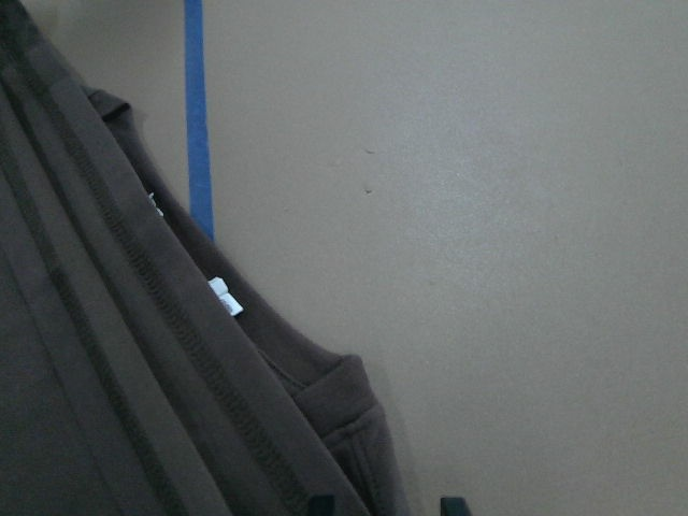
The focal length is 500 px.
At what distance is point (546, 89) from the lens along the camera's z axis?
0.240 meters

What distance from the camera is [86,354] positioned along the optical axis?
19.3 cm

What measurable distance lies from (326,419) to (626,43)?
23.5cm

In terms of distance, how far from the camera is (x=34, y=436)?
7.12 inches

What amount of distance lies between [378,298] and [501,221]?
0.062 m

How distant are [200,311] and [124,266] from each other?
0.135 ft

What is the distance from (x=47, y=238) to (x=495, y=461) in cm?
20.3

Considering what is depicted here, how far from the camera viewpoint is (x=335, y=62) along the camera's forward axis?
25.5cm

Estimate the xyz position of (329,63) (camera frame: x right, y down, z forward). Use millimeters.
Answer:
(-8, -99, 255)

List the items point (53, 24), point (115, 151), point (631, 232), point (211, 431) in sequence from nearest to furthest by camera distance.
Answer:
1. point (211, 431)
2. point (631, 232)
3. point (115, 151)
4. point (53, 24)

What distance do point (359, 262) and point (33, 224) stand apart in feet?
0.479

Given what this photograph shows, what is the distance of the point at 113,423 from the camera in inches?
7.14

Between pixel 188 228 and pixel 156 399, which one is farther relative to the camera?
pixel 188 228

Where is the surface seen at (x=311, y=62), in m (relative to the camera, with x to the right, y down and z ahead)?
(-0.018, -0.100, 0.256)

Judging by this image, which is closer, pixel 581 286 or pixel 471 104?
pixel 581 286

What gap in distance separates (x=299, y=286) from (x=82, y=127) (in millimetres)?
138

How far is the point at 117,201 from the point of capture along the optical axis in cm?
22.3

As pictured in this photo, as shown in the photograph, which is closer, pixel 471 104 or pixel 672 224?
pixel 672 224

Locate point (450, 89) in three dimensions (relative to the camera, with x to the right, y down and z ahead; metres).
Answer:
(0.052, -0.082, 0.243)

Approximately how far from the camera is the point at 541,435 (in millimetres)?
173

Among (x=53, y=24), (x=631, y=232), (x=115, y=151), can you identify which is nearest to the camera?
(x=631, y=232)

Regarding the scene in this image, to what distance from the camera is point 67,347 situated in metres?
0.195

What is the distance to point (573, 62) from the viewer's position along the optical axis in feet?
0.810
